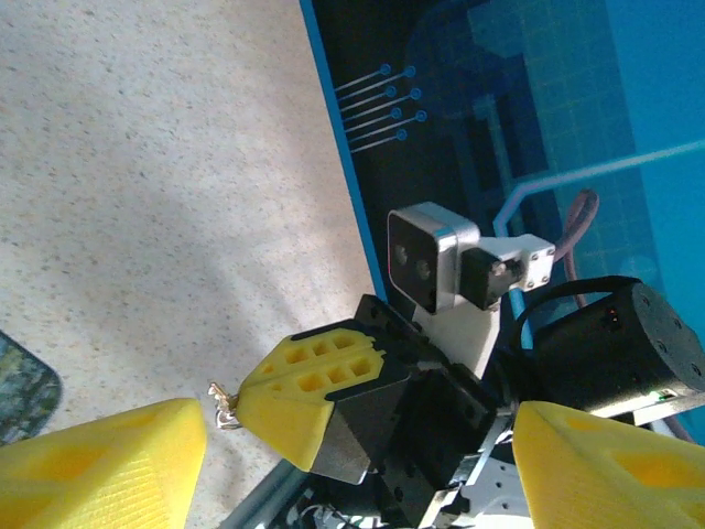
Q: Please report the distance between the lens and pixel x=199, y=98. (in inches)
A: 16.8
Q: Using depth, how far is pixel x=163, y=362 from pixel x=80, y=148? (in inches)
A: 6.6
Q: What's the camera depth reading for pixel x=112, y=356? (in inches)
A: 11.6
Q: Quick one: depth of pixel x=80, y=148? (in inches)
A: 11.9
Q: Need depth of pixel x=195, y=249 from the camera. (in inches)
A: 15.0
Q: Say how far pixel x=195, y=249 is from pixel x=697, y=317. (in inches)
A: 25.9
